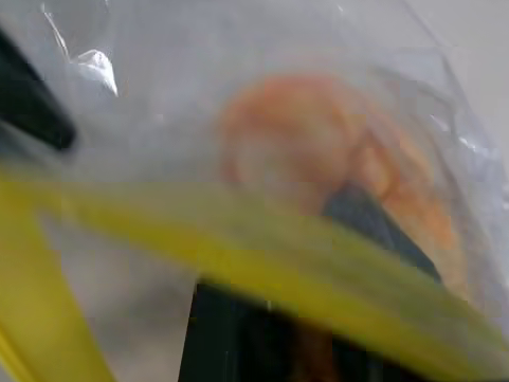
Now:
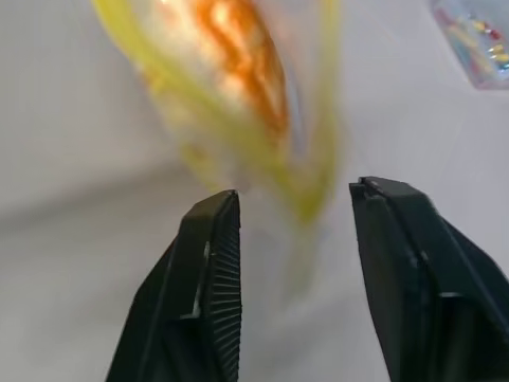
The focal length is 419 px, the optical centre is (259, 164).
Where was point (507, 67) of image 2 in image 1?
out of view
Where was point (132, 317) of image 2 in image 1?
on the gripper
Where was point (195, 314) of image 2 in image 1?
on the gripper
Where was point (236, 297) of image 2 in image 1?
on the gripper
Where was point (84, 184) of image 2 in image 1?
out of view
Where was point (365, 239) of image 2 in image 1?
on the gripper
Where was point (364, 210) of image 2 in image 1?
on the gripper
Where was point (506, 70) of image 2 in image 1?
out of view
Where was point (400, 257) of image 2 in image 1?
on the gripper
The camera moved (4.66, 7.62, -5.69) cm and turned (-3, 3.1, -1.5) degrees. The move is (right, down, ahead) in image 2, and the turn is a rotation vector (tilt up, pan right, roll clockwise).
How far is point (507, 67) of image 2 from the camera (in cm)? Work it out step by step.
In image 1: out of view, so can't triangulate
Depth by eye ≈ 35.0 cm
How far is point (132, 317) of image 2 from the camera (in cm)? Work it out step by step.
In image 1: it moves with the camera, so can't triangulate
Depth by eye ≈ 6.4 cm
